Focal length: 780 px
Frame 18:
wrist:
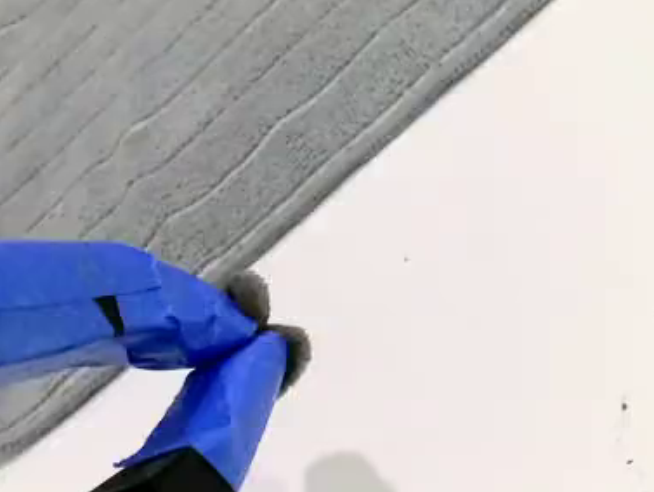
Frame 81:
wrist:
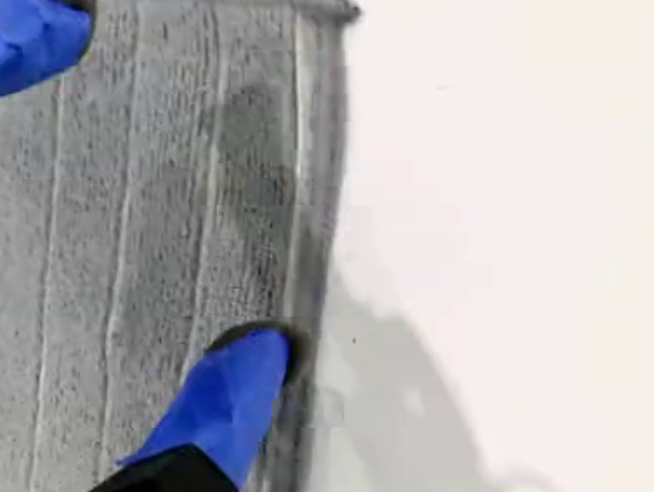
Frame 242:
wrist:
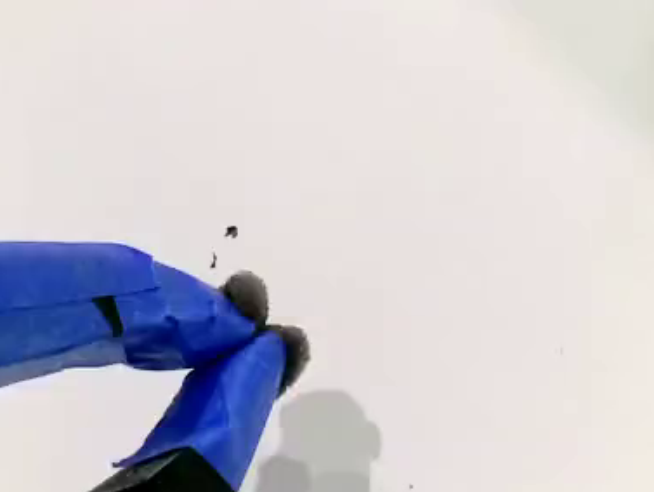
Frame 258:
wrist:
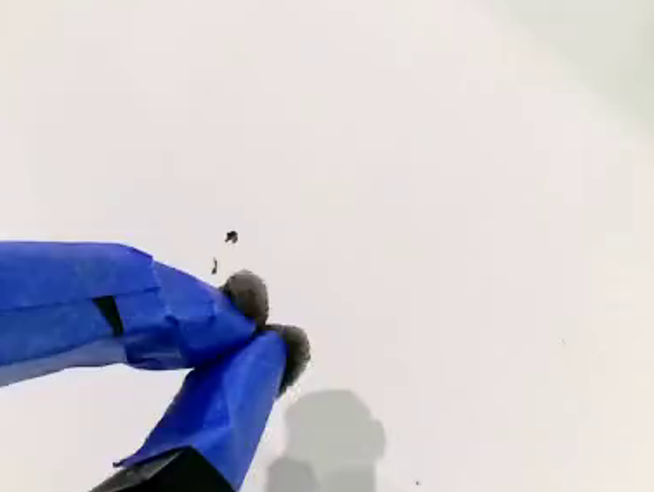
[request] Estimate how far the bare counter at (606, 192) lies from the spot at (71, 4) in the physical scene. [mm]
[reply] ~181 mm
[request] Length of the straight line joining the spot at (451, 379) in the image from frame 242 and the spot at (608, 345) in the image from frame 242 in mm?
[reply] ~31 mm
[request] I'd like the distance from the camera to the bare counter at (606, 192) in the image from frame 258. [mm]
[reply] ~152 mm
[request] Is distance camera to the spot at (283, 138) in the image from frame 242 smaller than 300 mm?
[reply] yes
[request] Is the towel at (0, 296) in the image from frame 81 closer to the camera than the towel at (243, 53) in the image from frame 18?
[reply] yes
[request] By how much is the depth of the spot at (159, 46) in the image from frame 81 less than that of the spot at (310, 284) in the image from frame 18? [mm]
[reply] 46 mm
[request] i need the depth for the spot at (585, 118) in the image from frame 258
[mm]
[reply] ~158 mm
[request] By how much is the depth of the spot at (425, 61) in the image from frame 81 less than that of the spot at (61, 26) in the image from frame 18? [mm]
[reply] 211 mm
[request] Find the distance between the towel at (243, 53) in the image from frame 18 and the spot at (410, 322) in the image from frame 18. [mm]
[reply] ~125 mm
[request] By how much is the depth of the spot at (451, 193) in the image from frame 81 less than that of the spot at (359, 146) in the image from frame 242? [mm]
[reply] 48 mm
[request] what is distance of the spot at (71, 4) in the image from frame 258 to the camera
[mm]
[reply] ~252 mm
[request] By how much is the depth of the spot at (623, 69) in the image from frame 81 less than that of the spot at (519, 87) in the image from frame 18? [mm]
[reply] 79 mm
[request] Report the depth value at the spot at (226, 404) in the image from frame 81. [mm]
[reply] ~115 mm
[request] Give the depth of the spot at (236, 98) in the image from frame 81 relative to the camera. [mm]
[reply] ~154 mm
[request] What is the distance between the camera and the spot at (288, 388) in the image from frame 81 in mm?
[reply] ~155 mm
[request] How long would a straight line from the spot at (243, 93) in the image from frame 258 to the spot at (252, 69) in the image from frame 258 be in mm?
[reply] ~6 mm
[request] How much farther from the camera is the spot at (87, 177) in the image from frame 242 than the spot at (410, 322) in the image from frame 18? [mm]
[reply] 35 mm
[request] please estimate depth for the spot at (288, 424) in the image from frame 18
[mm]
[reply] ~194 mm
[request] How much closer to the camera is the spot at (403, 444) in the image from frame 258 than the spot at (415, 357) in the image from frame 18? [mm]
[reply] 24 mm
